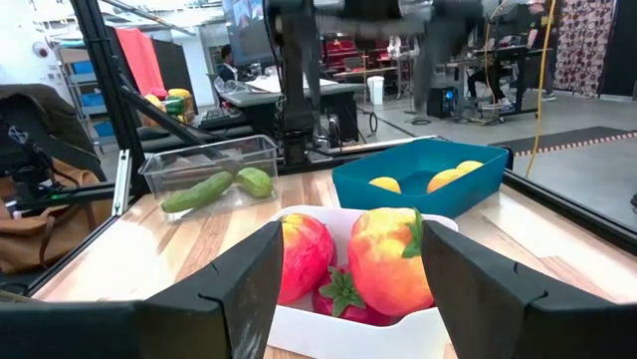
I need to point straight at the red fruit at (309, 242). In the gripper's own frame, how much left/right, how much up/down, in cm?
Left by 2.1 centimeters; down by 10.4 centimeters
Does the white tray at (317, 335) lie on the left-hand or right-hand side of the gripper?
Left
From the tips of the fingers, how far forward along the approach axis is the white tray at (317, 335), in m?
Roughly 0.101 meters
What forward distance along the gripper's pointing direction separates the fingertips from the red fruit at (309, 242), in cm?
Roughly 16.7 centimeters
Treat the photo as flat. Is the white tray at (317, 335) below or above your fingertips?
Below
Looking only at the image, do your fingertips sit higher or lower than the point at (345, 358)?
Higher
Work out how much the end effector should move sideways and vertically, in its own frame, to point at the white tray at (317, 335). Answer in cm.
Left by 1.3 centimeters; down by 14.9 centimeters
